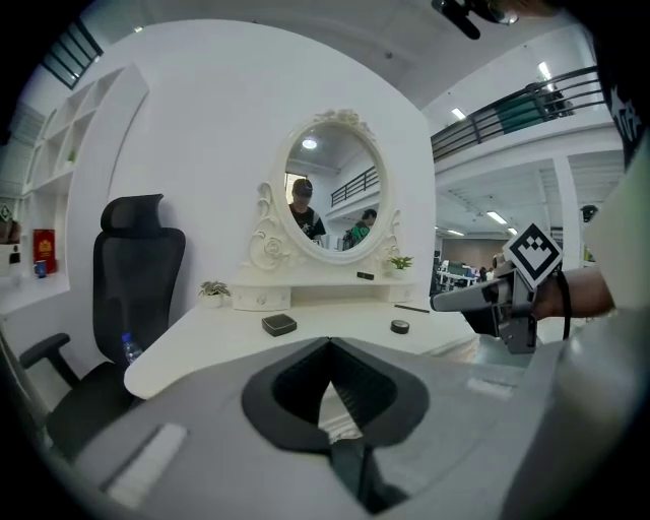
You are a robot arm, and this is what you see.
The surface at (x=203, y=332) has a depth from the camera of twenty-seven centimetres.
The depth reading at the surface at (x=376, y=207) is sixty-nine centimetres.
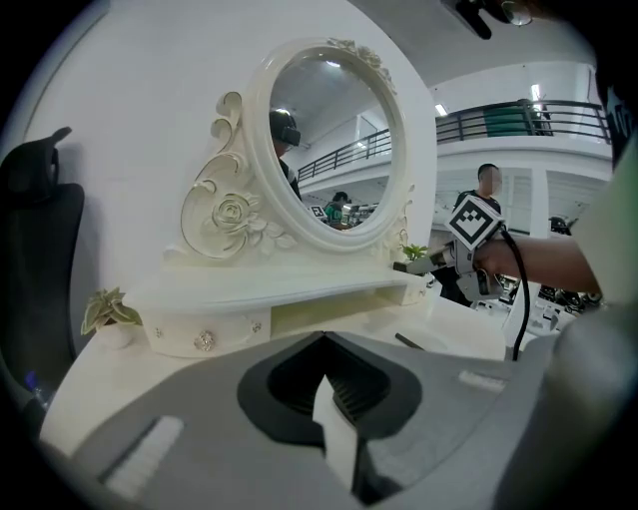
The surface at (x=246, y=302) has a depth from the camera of sixteen centimetres.
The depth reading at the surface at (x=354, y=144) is three hundred fifty-seven centimetres.
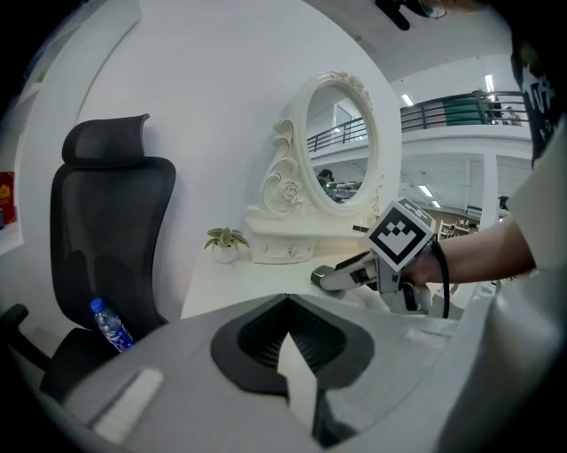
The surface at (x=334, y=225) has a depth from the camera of fifty-five centimetres.
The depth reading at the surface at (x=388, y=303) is sixteen centimetres.
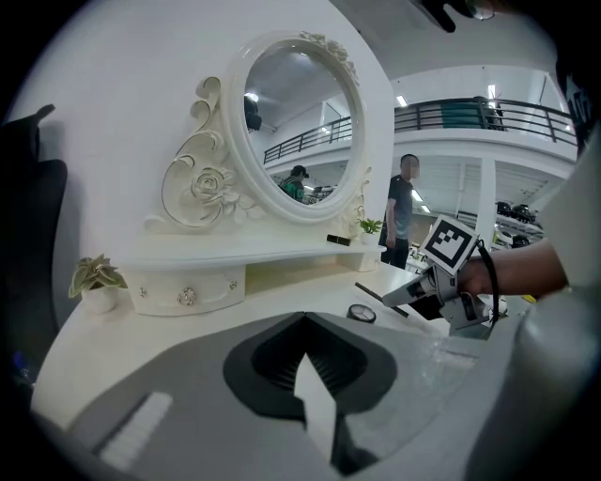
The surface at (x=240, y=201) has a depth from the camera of twenty-eight centimetres.
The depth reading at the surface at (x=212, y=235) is twenty-six centimetres.
